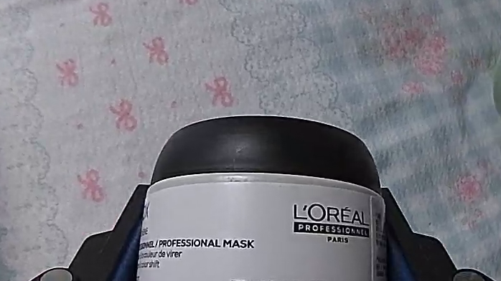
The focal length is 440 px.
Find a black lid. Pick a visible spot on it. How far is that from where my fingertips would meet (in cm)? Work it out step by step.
Where the fingertips would meet: at (263, 200), depth ≈ 13.1 cm
Black lid: at (237, 142), depth ≈ 8.8 cm
Ahead = object depth - fingertip depth = 8.8 - 13.1 = -4.3 cm
Right of the fingertips ≈ -0.5 cm
Down from the fingertips ≈ -2.3 cm
Straight-line distance = √(ahead² + right² + down²) = √((-4.3)² + (-0.5)² + (-2.3)²) = 4.9 cm
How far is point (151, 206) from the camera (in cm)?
9.0
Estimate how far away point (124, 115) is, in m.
0.207
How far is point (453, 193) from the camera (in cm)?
20.2
